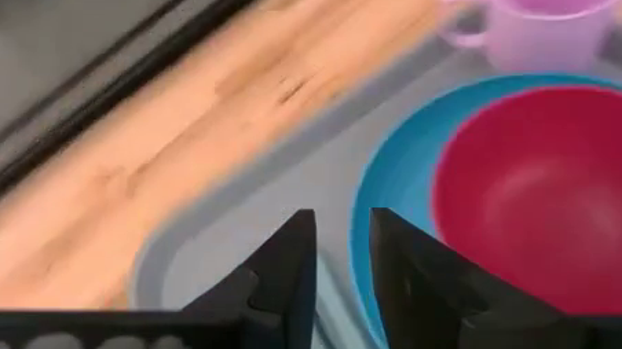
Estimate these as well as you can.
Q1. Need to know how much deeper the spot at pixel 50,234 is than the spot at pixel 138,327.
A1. In this image, the spot at pixel 50,234 is behind the spot at pixel 138,327 by roughly 0.404m.

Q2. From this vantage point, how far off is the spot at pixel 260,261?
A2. The distance between the lens and the spot at pixel 260,261 is 0.077m.

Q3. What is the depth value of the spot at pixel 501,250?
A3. By my estimate, the spot at pixel 501,250 is 0.281m from the camera.

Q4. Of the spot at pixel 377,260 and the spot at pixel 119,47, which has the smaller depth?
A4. Comparing the spot at pixel 377,260 with the spot at pixel 119,47, the nearer to the camera is the spot at pixel 377,260.

